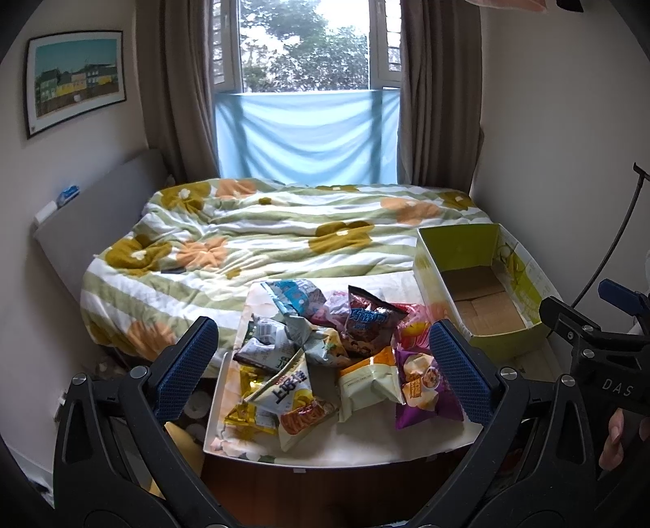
Where along the depth axis is point <233, 65>, counting from the camera? I need it in m.
1.23
Where along the depth axis is point <357, 293>, counting from the camera? I need it in m.
0.44
Where along the depth axis is point <328, 106>, counting from the camera? I need it in m.
1.44
Where along the depth axis is point <377, 399>, counting from the camera? I need it in m.
0.32
Where along the depth axis is point <375, 199>, counting from the camera? I need it in m.
1.24
Where along the depth axis is point <227, 148>, counting from the camera? I need it in m.
1.56
